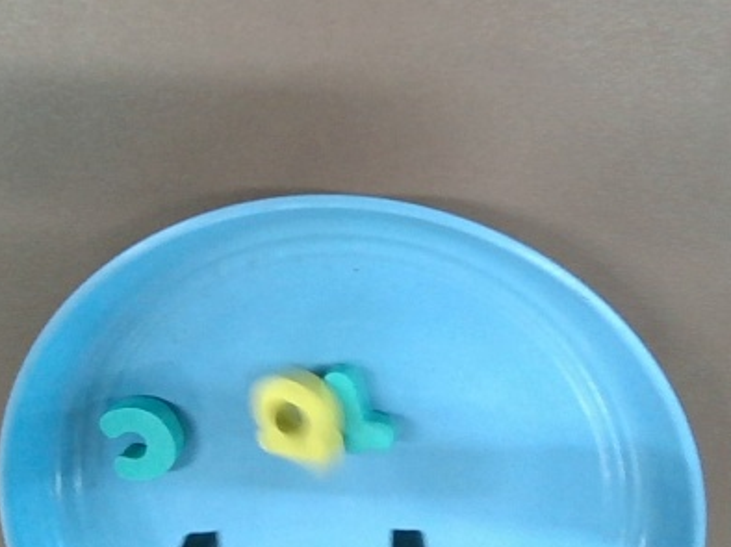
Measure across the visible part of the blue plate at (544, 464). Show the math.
Real size ≈ 19.1 cm
Edge pixels: (6, 541), (666, 382)
Size in pixels = √((666 - 6)² + (541 - 382)²) = 679 px
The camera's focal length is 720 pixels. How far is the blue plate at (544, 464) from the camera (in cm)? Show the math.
Depth = focal length × real size / size in pixels = 720 × 19.1 / 679 = 20.3 cm
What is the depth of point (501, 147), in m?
0.19
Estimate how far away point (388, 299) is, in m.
0.20
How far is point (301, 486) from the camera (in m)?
0.22
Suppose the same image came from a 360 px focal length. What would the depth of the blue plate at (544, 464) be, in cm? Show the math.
Depth = focal length × real size / size in pixels = 360 × 19.1 / 679 = 10.1 cm
